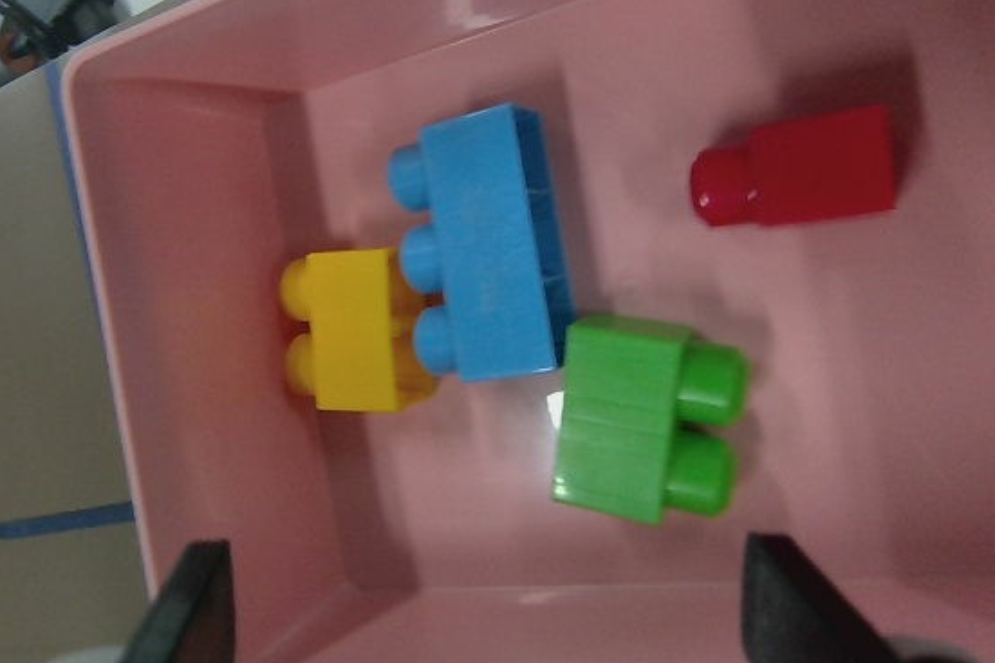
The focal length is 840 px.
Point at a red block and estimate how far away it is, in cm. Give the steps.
Position in the image: (824, 167)
Edge pixels: (784, 121), (800, 221)
Span in pixels = sqrt((800 - 784)^2 + (221 - 121)^2) = 101 px
Real span ≈ 3.2 cm
Distance from the camera = focal length * real span / span in pixels = 840 * 3.2 / 101 = 26.6 cm
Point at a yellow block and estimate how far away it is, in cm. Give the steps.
Position in the image: (354, 360)
Edge pixels: (351, 252), (364, 410)
Span in pixels = sqrt((364 - 351)^2 + (410 - 252)^2) = 159 px
Real span ≈ 6.2 cm
Distance from the camera = focal length * real span / span in pixels = 840 * 6.2 / 159 = 32.8 cm
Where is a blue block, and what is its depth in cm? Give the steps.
Position in the image: (492, 253)
Edge pixels: (459, 119), (502, 377)
Span in pixels = sqrt((502 - 459)^2 + (377 - 119)^2) = 262 px
Real span ≈ 9.4 cm
Distance from the camera = focal length * real span / span in pixels = 840 * 9.4 / 262 = 30.1 cm
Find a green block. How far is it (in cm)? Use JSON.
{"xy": [643, 378], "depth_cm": 27.8}
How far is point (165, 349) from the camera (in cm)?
31.2
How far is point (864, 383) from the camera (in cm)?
27.8
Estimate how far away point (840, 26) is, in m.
0.275
